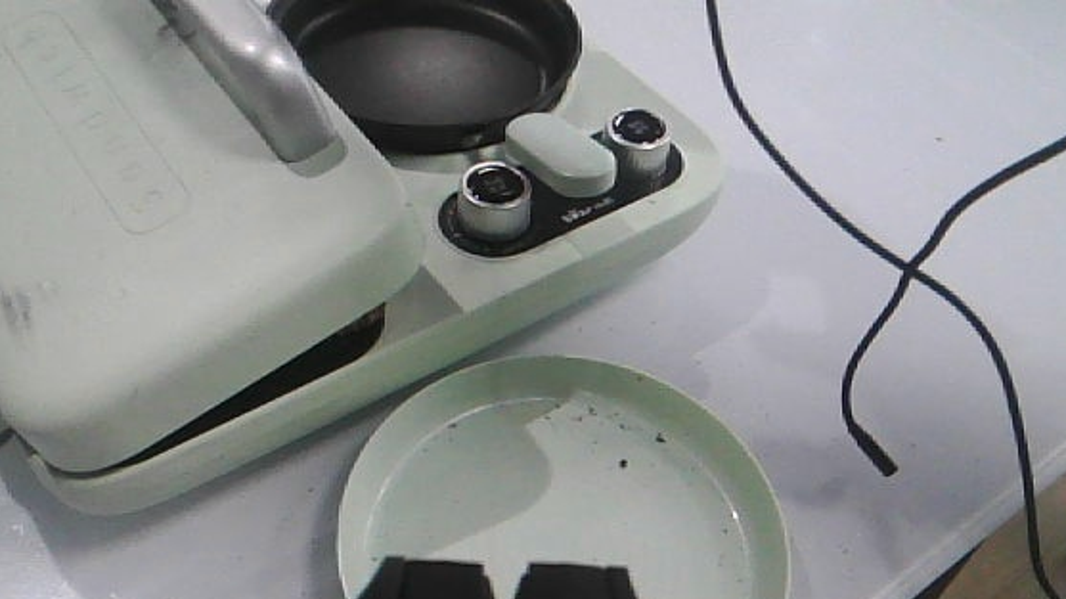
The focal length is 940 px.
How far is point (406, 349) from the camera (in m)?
0.393
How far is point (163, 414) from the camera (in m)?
0.331
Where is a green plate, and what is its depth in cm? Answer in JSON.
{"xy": [525, 460], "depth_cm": 42.1}
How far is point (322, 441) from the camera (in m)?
0.426
